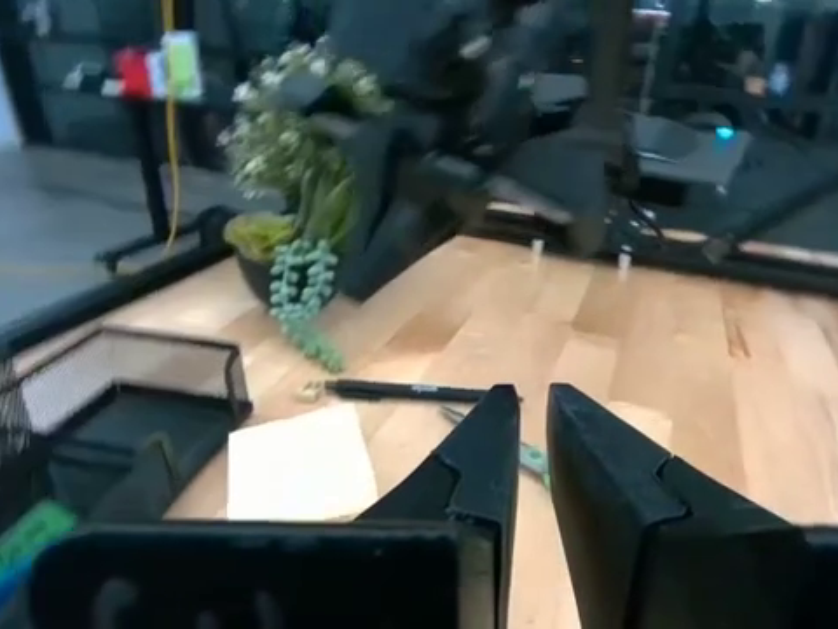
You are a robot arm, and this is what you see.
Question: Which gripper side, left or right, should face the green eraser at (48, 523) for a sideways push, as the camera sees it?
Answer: left

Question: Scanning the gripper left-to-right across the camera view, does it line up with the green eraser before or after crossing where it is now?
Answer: before

